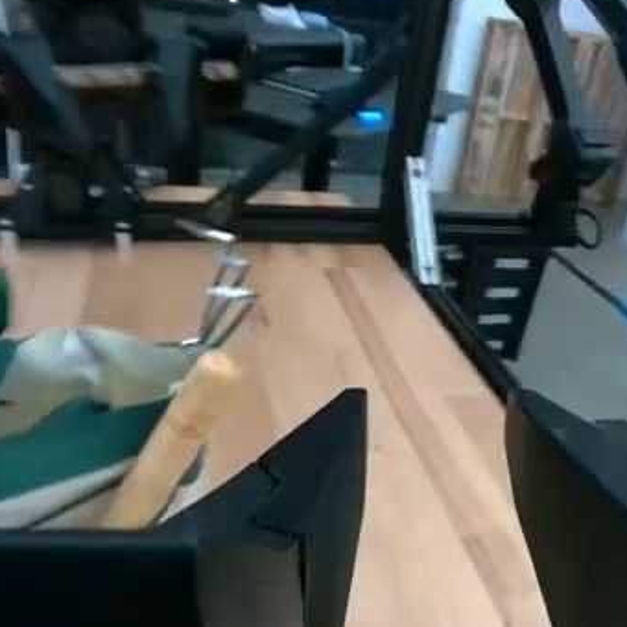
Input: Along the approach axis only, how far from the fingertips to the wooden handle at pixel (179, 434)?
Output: 8.1 centimetres
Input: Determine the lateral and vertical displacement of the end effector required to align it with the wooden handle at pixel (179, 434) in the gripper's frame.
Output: 7.9 centimetres left, 5.4 centimetres down
